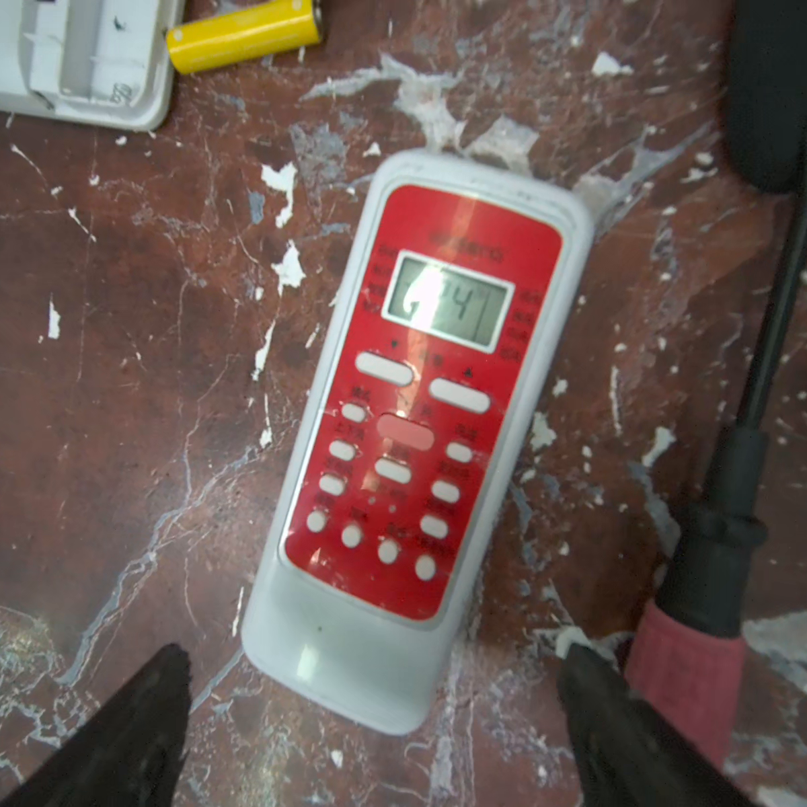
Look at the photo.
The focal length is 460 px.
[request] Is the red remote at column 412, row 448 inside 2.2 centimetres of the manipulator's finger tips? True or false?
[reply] False
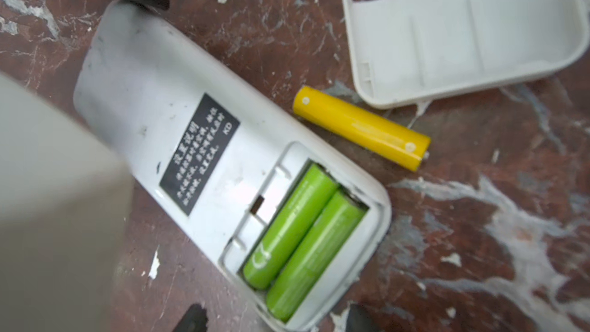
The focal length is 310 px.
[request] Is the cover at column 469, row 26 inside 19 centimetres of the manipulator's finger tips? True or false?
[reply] True
